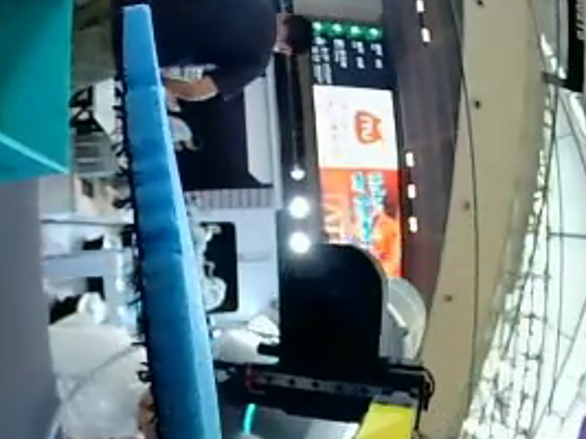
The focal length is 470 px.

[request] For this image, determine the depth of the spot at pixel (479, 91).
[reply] 5.57 metres
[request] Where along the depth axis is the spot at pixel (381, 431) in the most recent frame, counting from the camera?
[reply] 0.18 metres
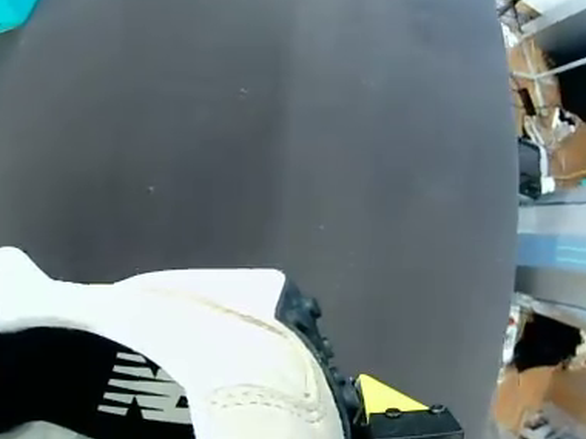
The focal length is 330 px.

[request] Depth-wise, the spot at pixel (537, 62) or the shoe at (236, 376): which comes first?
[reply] The shoe at (236, 376)
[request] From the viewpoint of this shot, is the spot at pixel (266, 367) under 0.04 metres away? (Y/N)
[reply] N
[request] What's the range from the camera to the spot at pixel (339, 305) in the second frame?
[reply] 0.30 metres
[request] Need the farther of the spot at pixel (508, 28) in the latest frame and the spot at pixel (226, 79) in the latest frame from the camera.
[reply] The spot at pixel (508, 28) in the latest frame
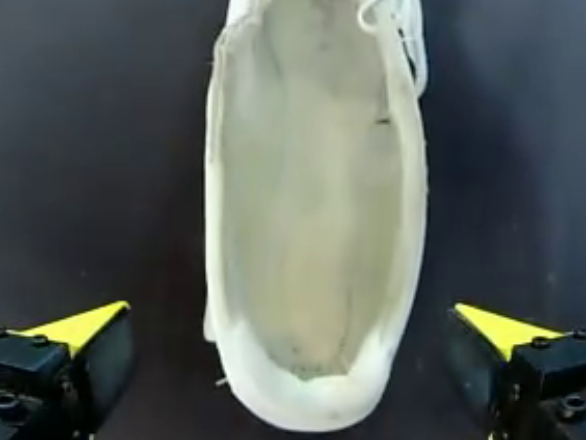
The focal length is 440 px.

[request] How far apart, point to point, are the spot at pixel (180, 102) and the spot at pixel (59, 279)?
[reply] 0.13 metres
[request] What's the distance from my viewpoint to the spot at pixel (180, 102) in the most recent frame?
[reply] 0.24 metres
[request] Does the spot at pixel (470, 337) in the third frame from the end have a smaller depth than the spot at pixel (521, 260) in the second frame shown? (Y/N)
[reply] N
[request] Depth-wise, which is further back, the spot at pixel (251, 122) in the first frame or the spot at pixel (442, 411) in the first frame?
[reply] The spot at pixel (251, 122) in the first frame
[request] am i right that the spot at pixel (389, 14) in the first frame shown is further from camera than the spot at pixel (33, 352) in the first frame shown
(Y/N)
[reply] Y
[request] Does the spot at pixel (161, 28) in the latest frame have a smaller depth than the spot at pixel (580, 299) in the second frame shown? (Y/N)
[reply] Y
